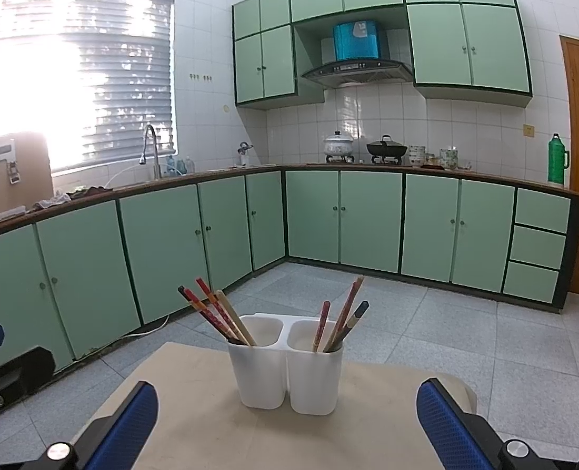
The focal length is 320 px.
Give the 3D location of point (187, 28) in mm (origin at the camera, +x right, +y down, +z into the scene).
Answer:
(-803, -1732, 2160)

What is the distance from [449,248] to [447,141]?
908mm

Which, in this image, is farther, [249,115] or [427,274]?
[249,115]

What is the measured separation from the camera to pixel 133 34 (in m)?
1.80

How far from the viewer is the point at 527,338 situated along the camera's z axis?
131.5 centimetres

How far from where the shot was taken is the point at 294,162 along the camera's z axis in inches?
120.21

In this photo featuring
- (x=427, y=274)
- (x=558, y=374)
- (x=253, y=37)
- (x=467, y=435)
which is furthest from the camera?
(x=253, y=37)

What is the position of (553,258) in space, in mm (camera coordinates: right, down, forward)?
(1616, 63, 1488)

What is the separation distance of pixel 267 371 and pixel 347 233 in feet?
6.54

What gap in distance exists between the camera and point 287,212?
101.13 inches

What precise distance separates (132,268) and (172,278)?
0.862ft

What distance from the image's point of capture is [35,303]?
41.49 inches

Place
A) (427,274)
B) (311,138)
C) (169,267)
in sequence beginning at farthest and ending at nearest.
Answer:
(311,138) > (427,274) > (169,267)

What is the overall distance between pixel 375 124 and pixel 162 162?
169.4cm

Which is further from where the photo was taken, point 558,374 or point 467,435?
point 558,374

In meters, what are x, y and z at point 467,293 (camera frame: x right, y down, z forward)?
(1.179, 0.348, 1.885)

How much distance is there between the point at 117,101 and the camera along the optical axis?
1823 mm

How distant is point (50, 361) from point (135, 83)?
2.34m

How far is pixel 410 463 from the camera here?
29.7 centimetres

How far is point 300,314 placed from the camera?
1.75 m

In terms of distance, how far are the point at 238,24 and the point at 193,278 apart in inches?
91.41

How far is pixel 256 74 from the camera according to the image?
2.54m

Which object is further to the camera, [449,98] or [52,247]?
[449,98]
